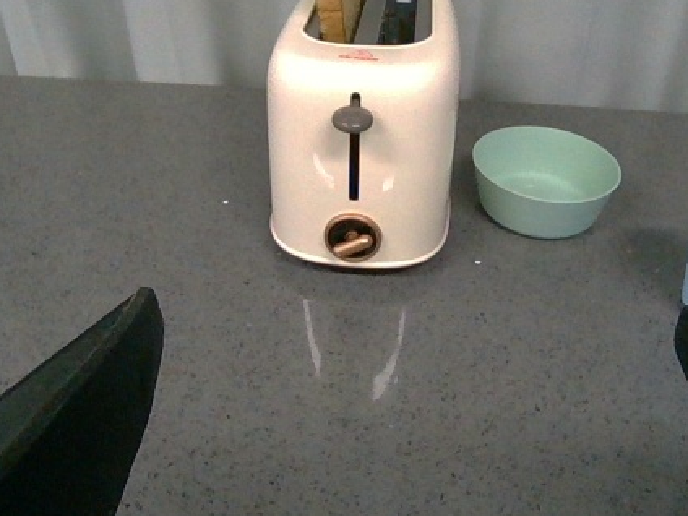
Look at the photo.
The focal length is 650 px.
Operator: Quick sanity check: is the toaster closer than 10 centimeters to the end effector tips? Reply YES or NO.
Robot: NO
